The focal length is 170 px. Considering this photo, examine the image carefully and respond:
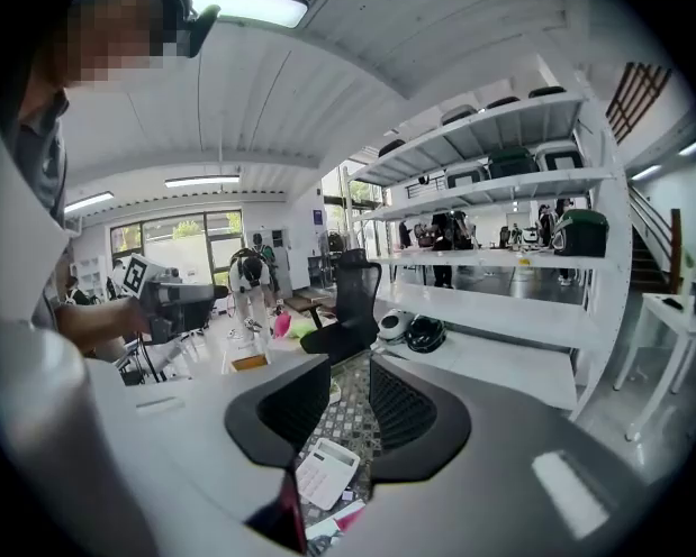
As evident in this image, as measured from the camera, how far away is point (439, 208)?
1409mm

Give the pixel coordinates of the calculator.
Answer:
(325,472)

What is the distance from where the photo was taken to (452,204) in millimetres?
1267

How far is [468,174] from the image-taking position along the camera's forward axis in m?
0.894

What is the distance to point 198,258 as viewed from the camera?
133.99 inches

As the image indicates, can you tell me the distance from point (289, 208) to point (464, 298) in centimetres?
446.6

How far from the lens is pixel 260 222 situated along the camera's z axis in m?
3.873

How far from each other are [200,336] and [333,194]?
17.122 ft

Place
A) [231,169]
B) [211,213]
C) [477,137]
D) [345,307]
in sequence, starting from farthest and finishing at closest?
[211,213] → [231,169] → [345,307] → [477,137]

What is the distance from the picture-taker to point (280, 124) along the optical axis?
1.611m

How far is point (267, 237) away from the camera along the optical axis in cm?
380.0

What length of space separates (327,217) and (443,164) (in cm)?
422.7

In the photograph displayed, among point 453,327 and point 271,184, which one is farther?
point 271,184

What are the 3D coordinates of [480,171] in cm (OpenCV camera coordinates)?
(88.2, -70.8, 82.8)

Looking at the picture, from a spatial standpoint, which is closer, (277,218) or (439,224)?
(439,224)

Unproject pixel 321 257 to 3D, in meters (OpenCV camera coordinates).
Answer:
(-0.770, -0.593, 4.750)

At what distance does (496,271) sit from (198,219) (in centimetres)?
746.0

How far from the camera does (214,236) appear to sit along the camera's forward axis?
358.8cm
